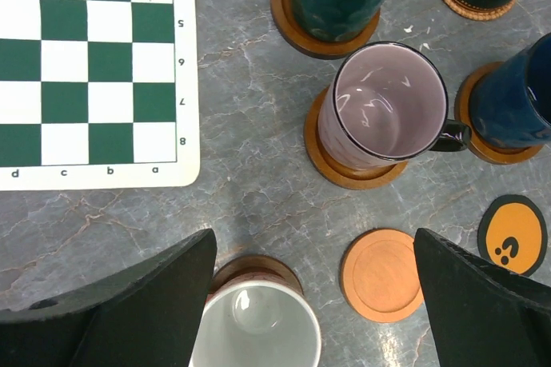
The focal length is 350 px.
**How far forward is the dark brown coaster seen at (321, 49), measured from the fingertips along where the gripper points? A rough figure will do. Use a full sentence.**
The approach depth from the fingertips to the dark brown coaster seen at (321, 49) is about 0.24 m.

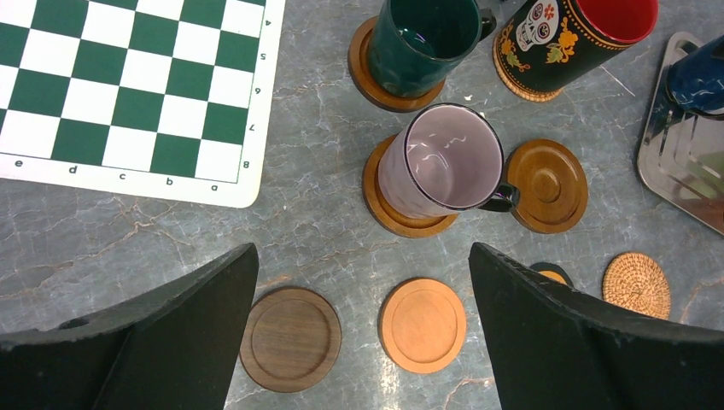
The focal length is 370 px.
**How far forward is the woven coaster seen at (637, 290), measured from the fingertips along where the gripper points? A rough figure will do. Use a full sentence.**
The approach depth from the fingertips to the woven coaster seen at (637, 290) is about 0.12 m.

